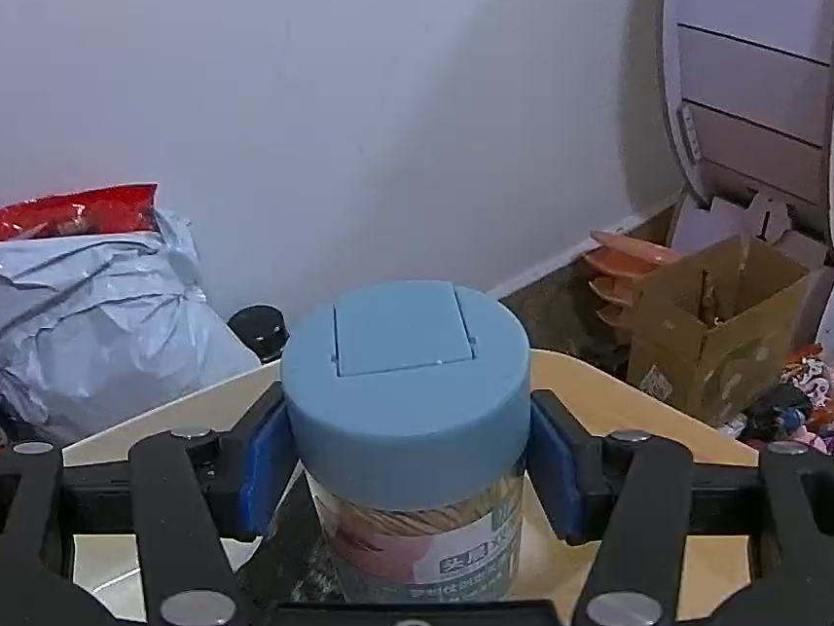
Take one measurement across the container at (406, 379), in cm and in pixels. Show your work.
True size ≈ 4.2 cm
Opposite edges: (297, 445), (527, 440)
Size in pixels = √((527 − 297)² + (445 − 440)²) = 230 px
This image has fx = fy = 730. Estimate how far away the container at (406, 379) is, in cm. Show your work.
Depth = focal length × true size ÷ size in pixels = 730 × 4.2 ÷ 230 = 13.3 cm
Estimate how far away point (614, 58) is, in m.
1.058
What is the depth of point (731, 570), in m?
0.231
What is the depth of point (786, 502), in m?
0.076
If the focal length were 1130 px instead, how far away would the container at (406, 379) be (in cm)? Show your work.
Depth = focal length × true size ÷ size in pixels = 1130 × 4.2 ÷ 230 = 20.6 cm
